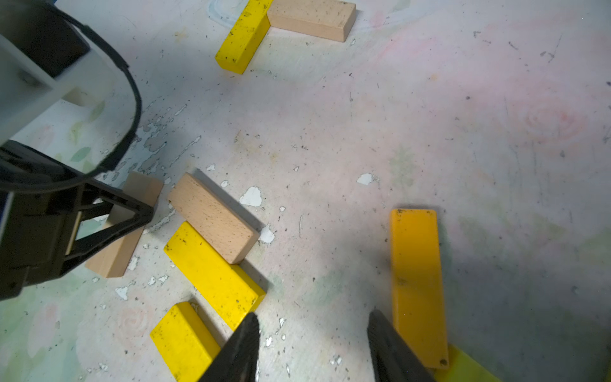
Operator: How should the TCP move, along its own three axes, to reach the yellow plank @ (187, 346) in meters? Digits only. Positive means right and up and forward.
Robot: [-0.089, -0.075, 0.032]
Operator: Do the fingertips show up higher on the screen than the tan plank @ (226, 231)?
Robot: no
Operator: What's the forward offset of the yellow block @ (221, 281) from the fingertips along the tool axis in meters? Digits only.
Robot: 0.058
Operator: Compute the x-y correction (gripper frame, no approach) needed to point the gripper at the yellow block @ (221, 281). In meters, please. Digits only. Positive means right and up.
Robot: [-0.067, -0.041]
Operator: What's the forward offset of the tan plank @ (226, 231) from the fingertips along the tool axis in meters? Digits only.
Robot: 0.083
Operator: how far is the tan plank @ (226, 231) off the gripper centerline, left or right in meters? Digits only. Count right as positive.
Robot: -0.068
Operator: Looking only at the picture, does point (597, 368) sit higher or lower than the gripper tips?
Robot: lower
